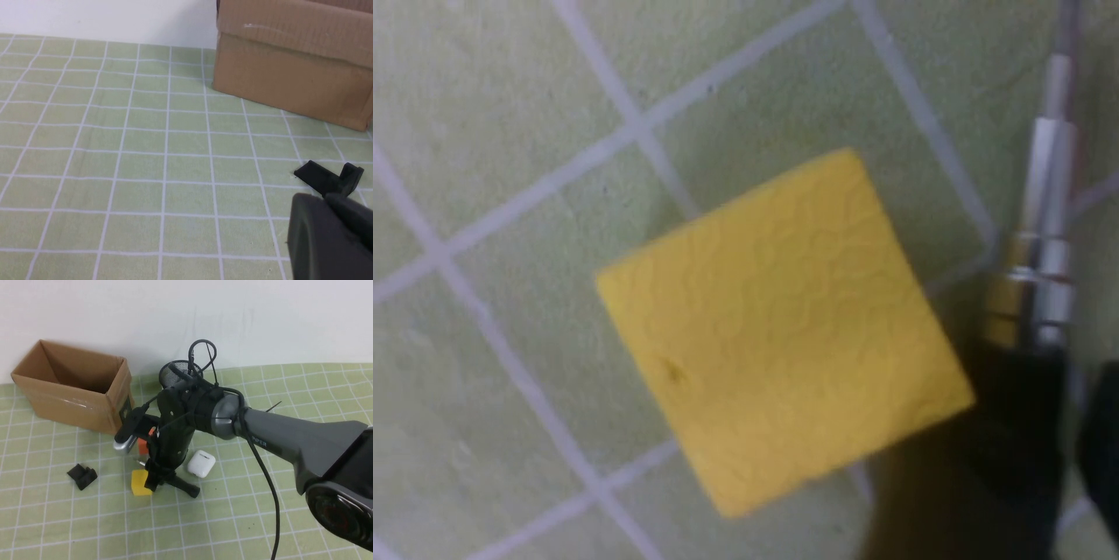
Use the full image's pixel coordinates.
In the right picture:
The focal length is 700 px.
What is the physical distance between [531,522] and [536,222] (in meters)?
0.054

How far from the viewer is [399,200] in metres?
0.115

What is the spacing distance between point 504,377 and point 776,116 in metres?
0.063

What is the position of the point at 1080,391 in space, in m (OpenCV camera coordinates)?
(0.058, 0.017, 0.119)

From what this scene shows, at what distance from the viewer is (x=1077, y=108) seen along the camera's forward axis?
0.363 feet

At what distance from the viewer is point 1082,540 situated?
12.5 centimetres

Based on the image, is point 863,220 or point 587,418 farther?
point 587,418

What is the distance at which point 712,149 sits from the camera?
0.370 ft

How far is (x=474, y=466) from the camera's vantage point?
12.4 centimetres

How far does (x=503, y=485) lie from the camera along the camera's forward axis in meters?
0.124

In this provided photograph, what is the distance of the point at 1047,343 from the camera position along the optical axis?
104 millimetres

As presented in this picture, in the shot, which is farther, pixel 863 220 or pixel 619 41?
pixel 619 41

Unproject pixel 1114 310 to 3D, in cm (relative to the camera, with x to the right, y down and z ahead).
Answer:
(6.3, 0.4, 11.7)

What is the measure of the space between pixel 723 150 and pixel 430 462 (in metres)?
0.074

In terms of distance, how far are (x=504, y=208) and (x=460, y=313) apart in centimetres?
2.0

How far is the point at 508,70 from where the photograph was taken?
0.111 m
